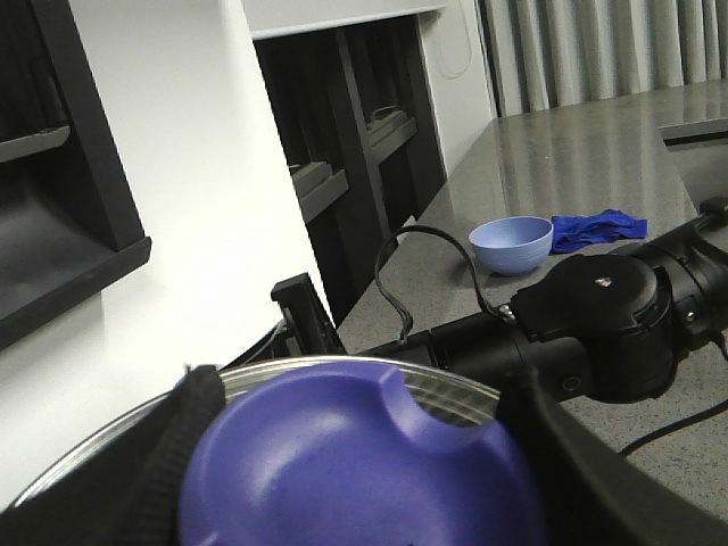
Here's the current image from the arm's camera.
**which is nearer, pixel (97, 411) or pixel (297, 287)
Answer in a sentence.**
In the comparison between pixel (97, 411) and pixel (297, 287), the closer to the camera is pixel (297, 287).

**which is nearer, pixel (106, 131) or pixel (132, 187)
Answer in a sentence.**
In the comparison between pixel (106, 131) and pixel (132, 187), the closer to the camera is pixel (106, 131).

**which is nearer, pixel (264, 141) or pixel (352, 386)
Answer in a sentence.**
In the comparison between pixel (264, 141) and pixel (352, 386), the closer to the camera is pixel (352, 386).

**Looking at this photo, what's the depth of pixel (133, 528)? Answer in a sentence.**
The camera is separated from pixel (133, 528) by 6.7 cm.

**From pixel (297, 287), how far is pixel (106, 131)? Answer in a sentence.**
Pixel (297, 287) and pixel (106, 131) sit about 26.5 cm from each other.

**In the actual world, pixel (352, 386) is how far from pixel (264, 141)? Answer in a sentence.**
Taking depth into account, pixel (352, 386) and pixel (264, 141) are 71.3 cm apart.

